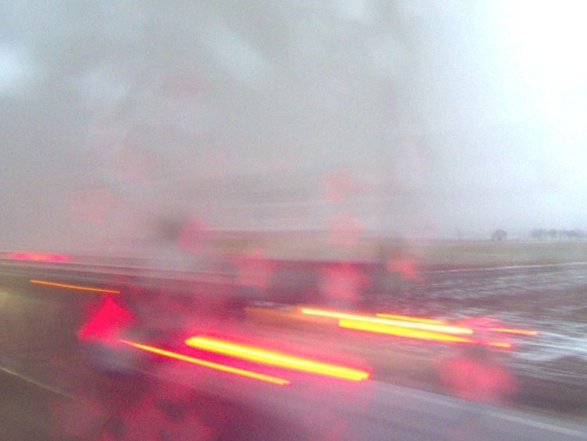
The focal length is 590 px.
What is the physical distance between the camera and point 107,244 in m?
4.30

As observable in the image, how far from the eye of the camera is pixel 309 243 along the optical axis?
2885 mm

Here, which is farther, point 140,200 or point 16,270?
point 16,270

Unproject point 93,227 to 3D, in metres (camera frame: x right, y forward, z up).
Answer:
(-1.40, 4.43, -0.05)

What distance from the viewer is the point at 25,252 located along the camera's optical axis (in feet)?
18.1

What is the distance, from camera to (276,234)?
2.93 metres

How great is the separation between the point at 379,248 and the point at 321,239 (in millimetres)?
587

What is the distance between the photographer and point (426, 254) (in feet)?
7.44

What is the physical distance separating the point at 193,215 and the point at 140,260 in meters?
0.66

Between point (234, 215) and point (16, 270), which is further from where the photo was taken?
point (16, 270)

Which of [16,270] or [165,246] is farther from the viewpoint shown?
[16,270]

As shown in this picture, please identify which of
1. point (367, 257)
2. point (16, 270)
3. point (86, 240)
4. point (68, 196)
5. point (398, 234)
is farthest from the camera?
point (16, 270)

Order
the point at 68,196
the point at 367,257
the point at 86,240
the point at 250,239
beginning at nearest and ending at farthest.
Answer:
the point at 367,257
the point at 250,239
the point at 86,240
the point at 68,196

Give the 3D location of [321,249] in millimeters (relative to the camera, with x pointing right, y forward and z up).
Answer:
(131, 2733, -130)

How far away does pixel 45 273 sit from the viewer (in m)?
5.14

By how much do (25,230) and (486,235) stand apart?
4560 millimetres

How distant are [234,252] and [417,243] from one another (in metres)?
1.16

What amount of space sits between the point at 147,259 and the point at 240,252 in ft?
2.95

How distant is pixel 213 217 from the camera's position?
132 inches

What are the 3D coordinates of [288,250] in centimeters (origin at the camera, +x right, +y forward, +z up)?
(-2, 290, -14)

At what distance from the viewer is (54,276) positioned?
16.7 ft

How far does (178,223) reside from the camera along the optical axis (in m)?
3.59

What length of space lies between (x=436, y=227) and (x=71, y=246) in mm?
3373
